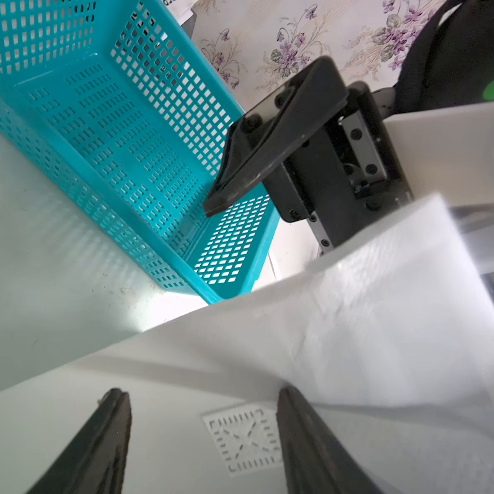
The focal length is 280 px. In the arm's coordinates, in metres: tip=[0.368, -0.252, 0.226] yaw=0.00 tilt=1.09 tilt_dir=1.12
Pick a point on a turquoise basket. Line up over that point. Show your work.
Turquoise basket: at (89, 79)
Going straight down, the gripper lands at: (50, 393)
Gap right in the picture ~ -0.034 m (measured in the arm's xy plane; from this camera angle, the point appears right of the landing spot)
Gap up in the picture ~ 0.352 m
Picture right, in the arm's axes = (cos(yaw), sin(yaw)) = (cos(0.00), sin(0.00)) = (1.000, 0.000)
Picture up, in the arm's axes = (-sin(yaw), cos(yaw)) = (0.000, 1.000)
Move = gap right * picture right + gap up * picture up = -0.034 * (1.000, 0.000) + 0.352 * (0.000, 1.000) = (-0.034, 0.352) m
New position = tip + move = (0.368, -0.252) + (-0.034, 0.352) = (0.334, 0.100) m
Distance to move = sqrt((-0.034)**2 + 0.352**2) = 0.354 m
Lined up already (within 0.02 m)? 0.354 >= 0.02, so no
